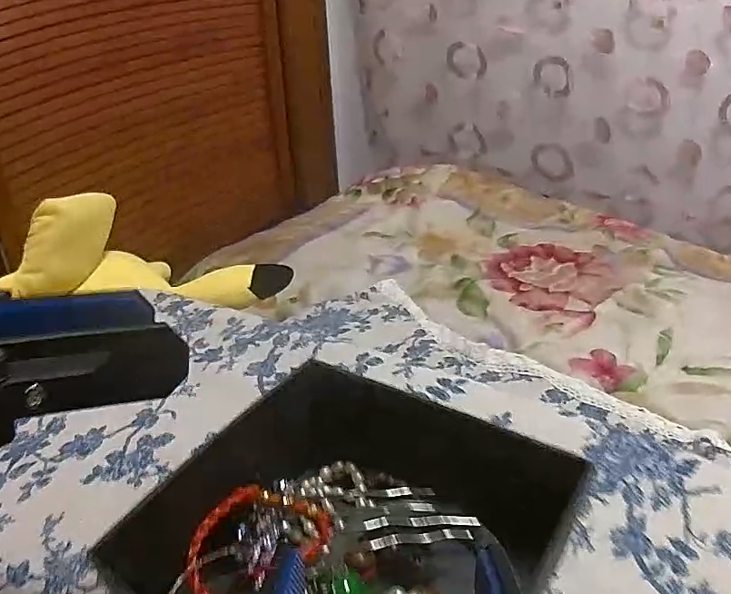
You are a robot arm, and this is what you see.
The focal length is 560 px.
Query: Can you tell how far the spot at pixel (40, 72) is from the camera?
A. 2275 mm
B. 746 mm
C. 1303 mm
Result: B
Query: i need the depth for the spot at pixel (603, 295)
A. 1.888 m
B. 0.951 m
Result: B
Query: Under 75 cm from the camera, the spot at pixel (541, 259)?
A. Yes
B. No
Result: B
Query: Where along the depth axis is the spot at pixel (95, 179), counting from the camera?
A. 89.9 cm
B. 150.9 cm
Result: A
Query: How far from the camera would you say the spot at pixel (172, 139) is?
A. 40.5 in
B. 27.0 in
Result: A
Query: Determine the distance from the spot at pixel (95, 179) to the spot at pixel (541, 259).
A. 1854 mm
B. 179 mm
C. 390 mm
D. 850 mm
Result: D
